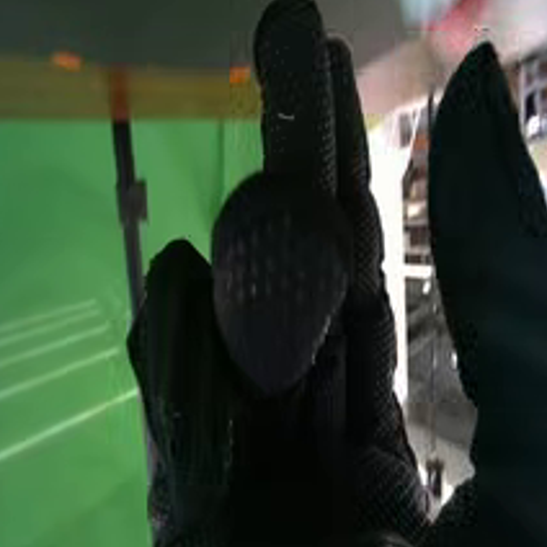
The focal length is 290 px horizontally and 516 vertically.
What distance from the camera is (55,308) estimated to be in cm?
100.2

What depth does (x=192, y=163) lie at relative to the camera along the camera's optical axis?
1.218 m

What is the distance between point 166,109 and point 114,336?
940mm

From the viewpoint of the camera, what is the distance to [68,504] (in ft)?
3.420

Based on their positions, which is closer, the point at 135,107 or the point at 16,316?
the point at 135,107

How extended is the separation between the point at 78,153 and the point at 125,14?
1.032 metres

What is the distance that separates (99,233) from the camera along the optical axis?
1073mm

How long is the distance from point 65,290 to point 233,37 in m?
1.057

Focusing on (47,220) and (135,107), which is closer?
(135,107)

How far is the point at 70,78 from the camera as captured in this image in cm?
24.9

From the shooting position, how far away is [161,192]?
3.748 feet

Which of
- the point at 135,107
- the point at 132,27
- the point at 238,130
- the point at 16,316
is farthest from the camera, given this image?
the point at 238,130

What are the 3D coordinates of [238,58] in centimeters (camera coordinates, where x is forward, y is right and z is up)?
(26.7, -3.2, 11.1)

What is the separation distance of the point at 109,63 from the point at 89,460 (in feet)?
3.670

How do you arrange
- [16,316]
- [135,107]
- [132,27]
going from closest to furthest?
1. [132,27]
2. [135,107]
3. [16,316]

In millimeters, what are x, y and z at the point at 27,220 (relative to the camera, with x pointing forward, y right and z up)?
(948, -807, 97)

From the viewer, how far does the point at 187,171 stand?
120.4 cm

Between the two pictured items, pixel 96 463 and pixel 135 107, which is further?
pixel 96 463

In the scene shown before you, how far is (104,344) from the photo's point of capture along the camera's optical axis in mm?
1093

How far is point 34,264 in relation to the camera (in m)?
0.965

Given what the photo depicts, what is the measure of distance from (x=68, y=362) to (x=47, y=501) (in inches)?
10.96

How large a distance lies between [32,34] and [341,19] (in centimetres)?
22.2

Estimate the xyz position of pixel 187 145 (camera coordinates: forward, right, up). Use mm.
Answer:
(1202, -356, 296)
